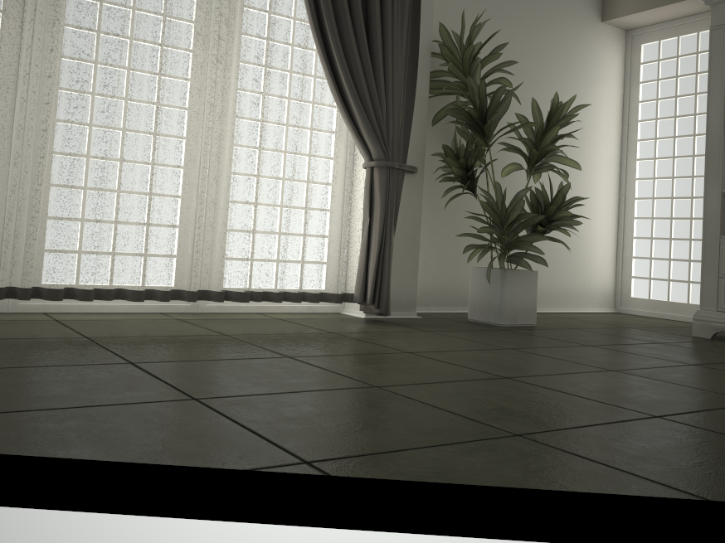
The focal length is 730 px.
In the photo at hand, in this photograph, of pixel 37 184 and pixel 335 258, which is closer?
pixel 37 184

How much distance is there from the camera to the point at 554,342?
12.9ft

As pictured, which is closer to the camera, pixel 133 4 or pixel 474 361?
pixel 474 361

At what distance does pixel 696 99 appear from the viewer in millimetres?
5846

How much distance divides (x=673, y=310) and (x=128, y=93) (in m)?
4.57

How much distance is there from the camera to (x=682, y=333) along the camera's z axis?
16.1ft

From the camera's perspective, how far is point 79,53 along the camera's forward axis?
3447 mm

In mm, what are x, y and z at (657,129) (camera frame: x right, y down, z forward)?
(2502, -1200, 6140)

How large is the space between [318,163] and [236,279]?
2.82ft

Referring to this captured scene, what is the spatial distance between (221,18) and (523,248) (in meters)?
2.24

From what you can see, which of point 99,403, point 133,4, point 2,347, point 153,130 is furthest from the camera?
point 133,4

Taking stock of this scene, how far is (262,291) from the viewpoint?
4133mm

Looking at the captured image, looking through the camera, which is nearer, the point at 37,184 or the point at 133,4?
the point at 37,184

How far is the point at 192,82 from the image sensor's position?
3836mm

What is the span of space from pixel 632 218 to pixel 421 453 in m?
5.22

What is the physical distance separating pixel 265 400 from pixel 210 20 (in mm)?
2517

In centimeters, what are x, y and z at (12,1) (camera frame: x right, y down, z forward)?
(-164, -126, 331)

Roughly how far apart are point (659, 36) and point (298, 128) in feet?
12.2

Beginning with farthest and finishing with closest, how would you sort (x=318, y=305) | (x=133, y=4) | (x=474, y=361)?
1. (x=318, y=305)
2. (x=133, y=4)
3. (x=474, y=361)

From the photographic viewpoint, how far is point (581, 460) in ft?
5.60

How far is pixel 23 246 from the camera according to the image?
3.40 m

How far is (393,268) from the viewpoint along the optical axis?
471cm

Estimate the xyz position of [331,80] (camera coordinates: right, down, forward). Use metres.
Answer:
(-0.18, -1.08, 4.08)
